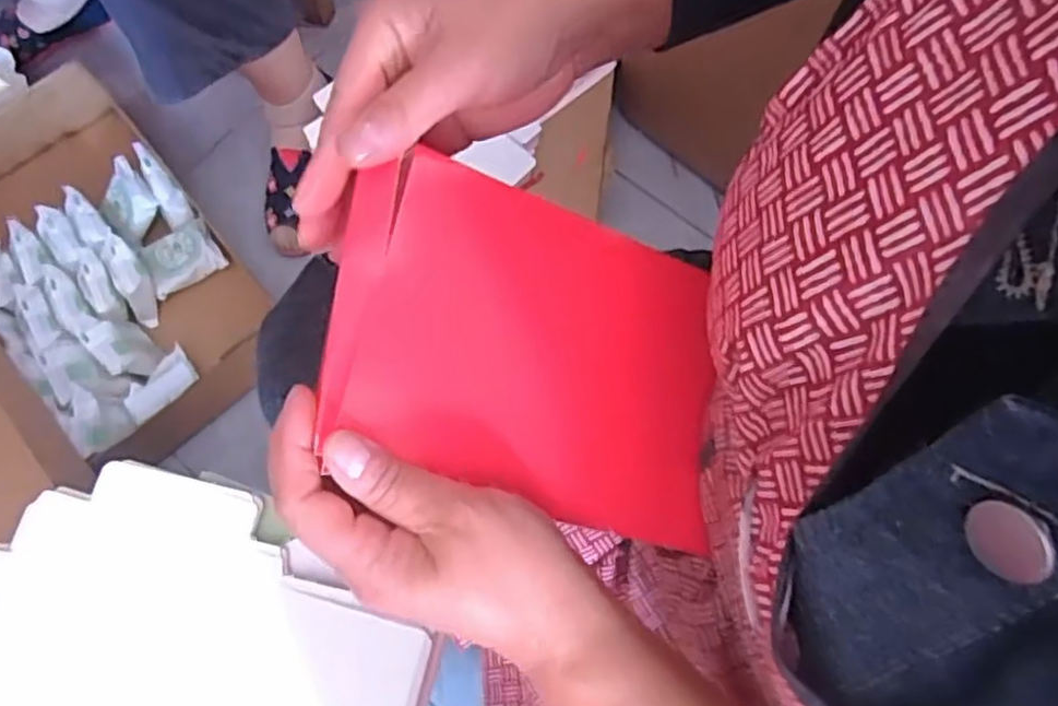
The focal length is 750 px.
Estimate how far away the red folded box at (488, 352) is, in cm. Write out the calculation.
Opposite edges: (333, 292), (710, 398)
Real size ≈ 16.7 cm
Apparent size = √((710 - 333)² + (398 - 292)²) = 392 px
Distance = focal length × real size / apparent size = 750 × 16.7 / 392 = 32.0 cm
